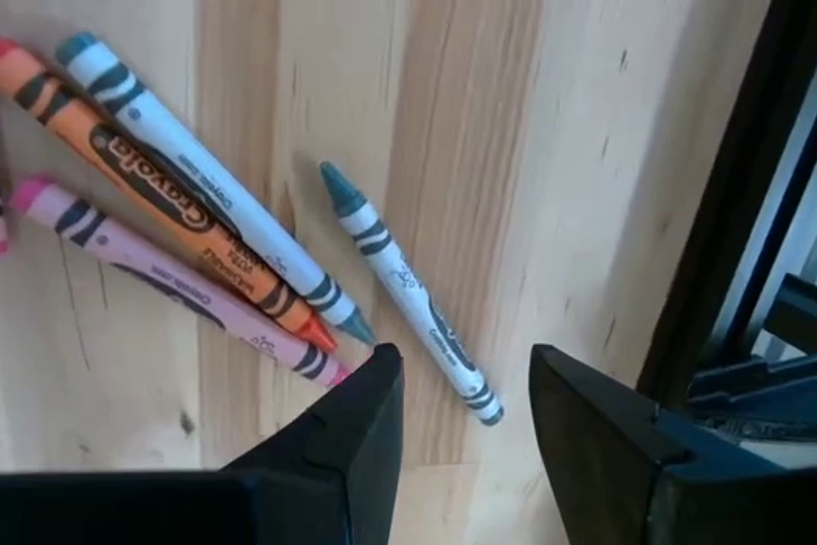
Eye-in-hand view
Looking at this photo's reflection in a mirror, which side of the picture is the orange crayon @ 6,64 on, right or left?
=> Right
Sweeping a ruler's edge bottom-to-top across the picture, which object does it meet first, the pink crayon @ 59,210 or the orange crayon @ 6,64?
=> The pink crayon
Splitting the photo into two halves along a vertical line through the gripper, is the pink crayon @ 59,210 missing from the right or left part?
=> Right
Which half of the frame is the worse place to drop a tool that must not touch the pink crayon @ 59,210, left or right?
=> Left
